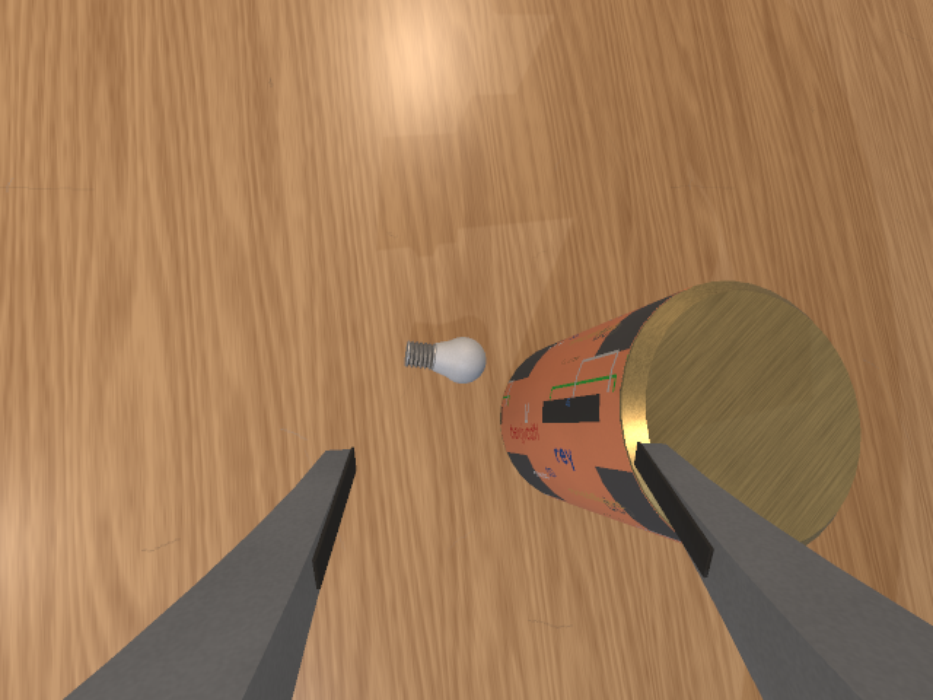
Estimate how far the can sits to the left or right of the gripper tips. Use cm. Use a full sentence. The side-to-side move that centers the gripper on the can is 5 centimetres right.
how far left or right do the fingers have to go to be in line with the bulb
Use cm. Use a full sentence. In the left-right direction, the bulb is displaced from the claw by 1 centimetre left.
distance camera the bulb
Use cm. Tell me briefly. Measured from the camera, the bulb is 20 centimetres away.
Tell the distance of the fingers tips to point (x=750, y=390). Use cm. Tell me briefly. Distance from the fingertips to point (x=750, y=390): 7 centimetres.
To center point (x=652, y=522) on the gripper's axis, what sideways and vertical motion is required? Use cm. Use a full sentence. Depth aside, aligning with point (x=652, y=522) needs a move of 4 centimetres right and 3 centimetres down.
